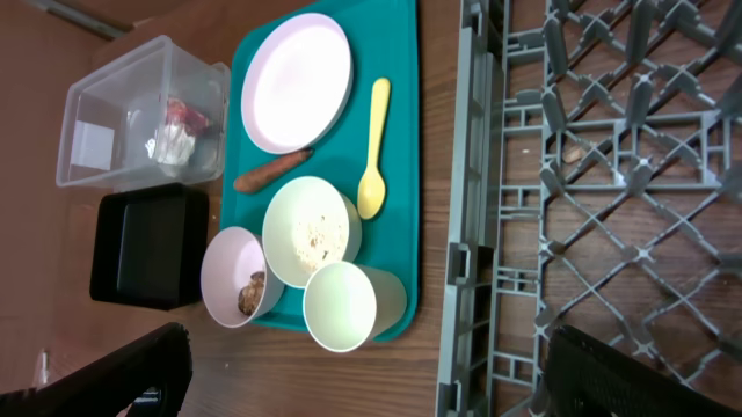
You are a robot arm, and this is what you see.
required lateral move for the dish rack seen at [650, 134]: Right
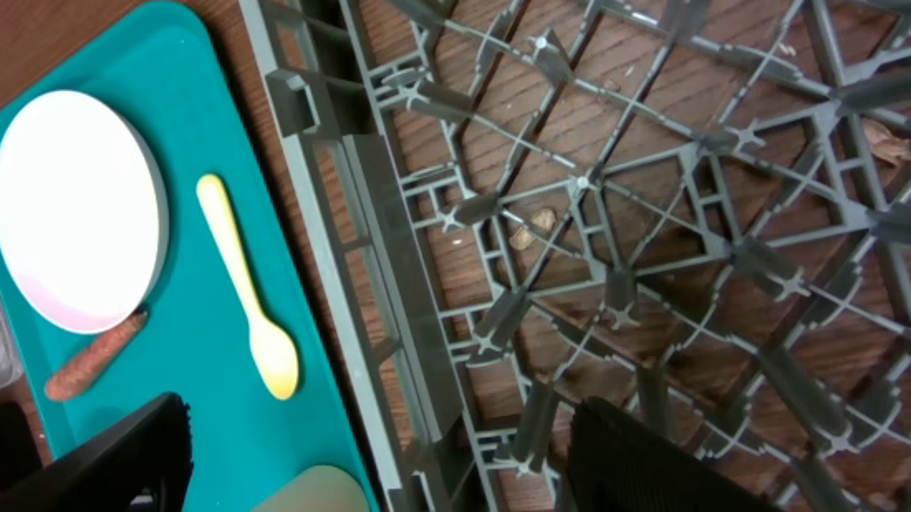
required lateral move for the dish rack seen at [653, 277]: Right
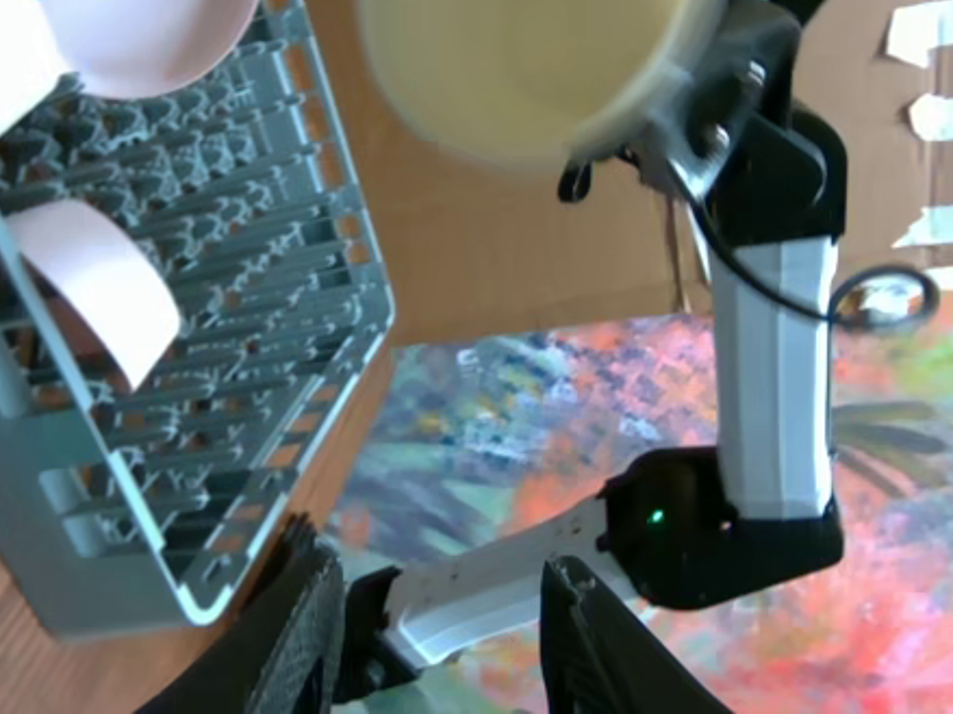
required lateral move for the grey dish rack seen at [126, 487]: Left
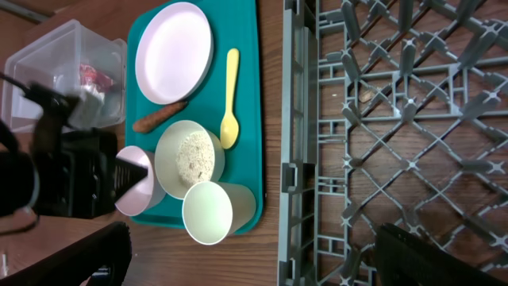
required lateral move for the bowl seen at [182, 128]: Left
